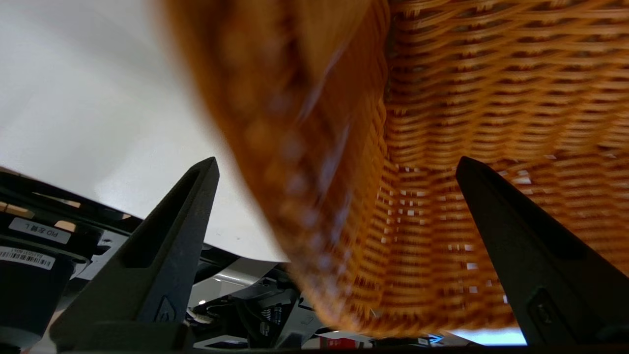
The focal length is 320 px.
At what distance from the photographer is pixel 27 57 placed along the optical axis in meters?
0.135

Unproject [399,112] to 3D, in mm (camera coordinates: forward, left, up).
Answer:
(159, -40, 35)

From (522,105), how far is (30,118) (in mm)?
251

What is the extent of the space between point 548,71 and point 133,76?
192mm

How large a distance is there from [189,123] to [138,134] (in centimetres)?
3.0

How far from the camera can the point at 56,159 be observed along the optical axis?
18.4 cm

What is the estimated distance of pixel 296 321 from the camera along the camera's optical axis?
17.86 inches

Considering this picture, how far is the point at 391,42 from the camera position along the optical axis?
0.134 metres

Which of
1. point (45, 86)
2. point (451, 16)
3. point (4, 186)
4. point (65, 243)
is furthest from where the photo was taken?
point (65, 243)

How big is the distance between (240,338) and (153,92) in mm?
444

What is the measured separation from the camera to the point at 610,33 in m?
0.133

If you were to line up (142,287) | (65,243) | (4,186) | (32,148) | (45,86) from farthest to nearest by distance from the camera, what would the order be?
1. (65,243)
2. (4,186)
3. (32,148)
4. (45,86)
5. (142,287)

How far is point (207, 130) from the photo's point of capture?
6.71 inches

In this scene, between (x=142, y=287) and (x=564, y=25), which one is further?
(x=564, y=25)

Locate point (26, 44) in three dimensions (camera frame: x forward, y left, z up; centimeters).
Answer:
(13.1, 12.2, 5.7)

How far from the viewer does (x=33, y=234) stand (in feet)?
0.832

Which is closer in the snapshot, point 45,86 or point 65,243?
point 45,86

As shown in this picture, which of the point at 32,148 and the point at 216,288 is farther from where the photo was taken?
the point at 216,288

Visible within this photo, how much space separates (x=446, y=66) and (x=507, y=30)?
2.6 centimetres

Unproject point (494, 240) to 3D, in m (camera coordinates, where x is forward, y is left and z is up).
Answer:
(0.098, -0.054, -0.018)

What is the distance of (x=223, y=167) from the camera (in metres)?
0.194

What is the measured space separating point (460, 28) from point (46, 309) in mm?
349

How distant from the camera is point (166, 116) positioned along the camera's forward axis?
0.533ft
